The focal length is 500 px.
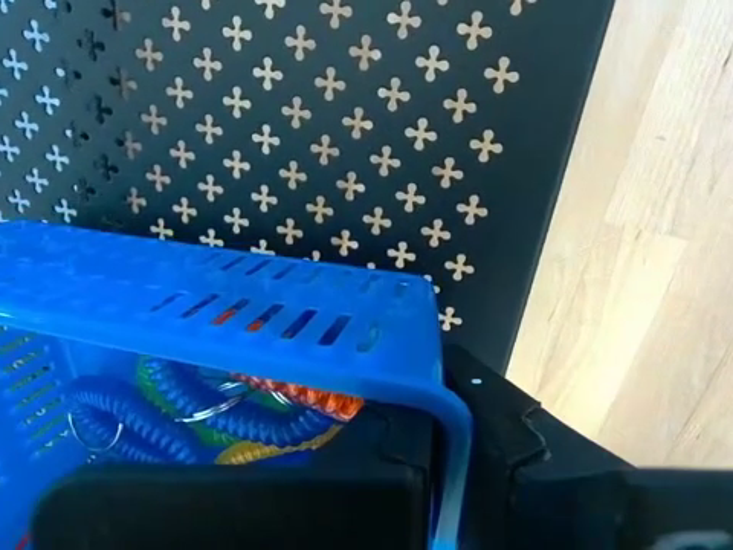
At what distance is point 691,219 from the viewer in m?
0.252

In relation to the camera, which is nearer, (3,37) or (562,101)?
(562,101)

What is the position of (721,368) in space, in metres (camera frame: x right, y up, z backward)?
(0.209, -0.055, -0.280)

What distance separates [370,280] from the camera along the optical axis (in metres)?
0.120

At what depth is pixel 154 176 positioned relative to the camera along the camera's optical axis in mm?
136

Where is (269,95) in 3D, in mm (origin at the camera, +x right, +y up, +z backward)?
(-23, 43, -121)

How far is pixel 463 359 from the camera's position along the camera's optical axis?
0.096 m

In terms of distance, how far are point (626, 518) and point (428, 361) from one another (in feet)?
0.158

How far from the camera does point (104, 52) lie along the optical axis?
12.5 cm

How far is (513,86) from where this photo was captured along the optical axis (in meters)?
0.108

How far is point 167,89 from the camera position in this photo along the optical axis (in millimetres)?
126

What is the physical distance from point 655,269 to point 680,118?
0.081 metres

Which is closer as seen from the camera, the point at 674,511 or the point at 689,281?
the point at 674,511

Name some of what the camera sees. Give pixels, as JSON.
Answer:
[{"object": "blue basket", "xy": [199, 306]}]

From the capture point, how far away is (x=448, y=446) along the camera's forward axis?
0.078 metres

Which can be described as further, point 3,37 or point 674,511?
point 3,37

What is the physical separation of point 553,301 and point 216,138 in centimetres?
22.4
